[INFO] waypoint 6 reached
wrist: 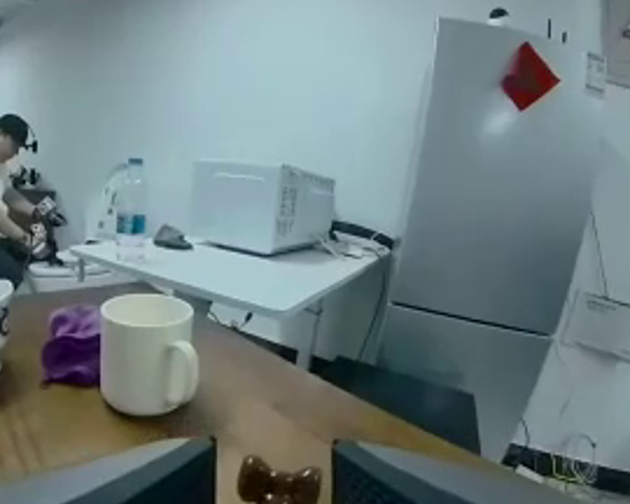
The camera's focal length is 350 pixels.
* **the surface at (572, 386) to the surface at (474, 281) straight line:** 72 centimeters
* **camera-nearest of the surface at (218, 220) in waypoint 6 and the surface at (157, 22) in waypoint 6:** The surface at (218, 220) in waypoint 6
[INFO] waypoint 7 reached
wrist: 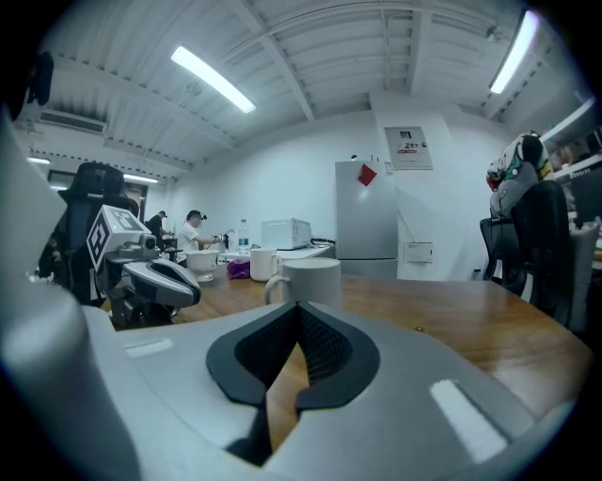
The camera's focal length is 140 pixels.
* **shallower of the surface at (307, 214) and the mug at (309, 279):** The mug at (309, 279)
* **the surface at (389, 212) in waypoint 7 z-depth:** 104 centimeters
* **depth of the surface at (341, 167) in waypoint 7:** 112 centimeters
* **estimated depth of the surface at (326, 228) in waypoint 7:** 175 centimeters
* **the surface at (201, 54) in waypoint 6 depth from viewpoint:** 192 centimeters
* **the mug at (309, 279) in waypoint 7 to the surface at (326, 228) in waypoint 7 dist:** 164 centimeters
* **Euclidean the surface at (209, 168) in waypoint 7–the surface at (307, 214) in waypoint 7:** 283 centimeters
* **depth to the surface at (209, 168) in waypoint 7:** 288 centimeters
